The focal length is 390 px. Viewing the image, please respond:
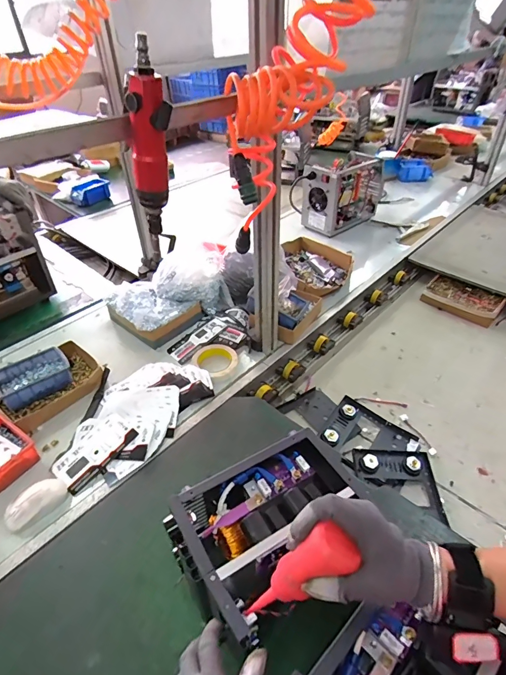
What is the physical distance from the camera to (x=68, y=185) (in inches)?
69.60

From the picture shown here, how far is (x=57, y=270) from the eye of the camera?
4.132 feet

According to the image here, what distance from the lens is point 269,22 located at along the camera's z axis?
518 millimetres

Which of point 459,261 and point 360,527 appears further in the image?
point 459,261

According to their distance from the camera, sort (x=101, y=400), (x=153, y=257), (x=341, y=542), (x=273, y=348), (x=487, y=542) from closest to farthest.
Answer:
(x=341, y=542) → (x=487, y=542) → (x=101, y=400) → (x=273, y=348) → (x=153, y=257)

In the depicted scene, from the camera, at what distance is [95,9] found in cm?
73.0

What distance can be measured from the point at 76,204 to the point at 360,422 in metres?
1.48

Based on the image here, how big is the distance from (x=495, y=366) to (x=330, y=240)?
66.7cm

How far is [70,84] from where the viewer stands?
72.9cm

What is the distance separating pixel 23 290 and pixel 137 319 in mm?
406

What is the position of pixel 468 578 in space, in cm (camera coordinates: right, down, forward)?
(18.7, 20.9, 34.0)

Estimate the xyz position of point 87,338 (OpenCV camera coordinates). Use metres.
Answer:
(-0.435, 0.001, 1.009)

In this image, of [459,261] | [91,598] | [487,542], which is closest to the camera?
[91,598]

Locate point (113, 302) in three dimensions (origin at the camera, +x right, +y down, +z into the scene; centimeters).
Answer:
(-36.3, -9.2, 99.7)

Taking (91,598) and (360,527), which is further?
(91,598)

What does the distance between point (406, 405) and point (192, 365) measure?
507 millimetres

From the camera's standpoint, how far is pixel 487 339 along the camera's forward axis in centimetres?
110.9

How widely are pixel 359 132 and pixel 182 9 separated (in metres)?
1.48

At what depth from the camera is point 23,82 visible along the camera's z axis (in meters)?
0.69

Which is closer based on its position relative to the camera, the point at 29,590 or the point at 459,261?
the point at 29,590

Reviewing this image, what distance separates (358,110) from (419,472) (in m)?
1.92

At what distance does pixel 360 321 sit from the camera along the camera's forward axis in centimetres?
108.0

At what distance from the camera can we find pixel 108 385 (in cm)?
86.1
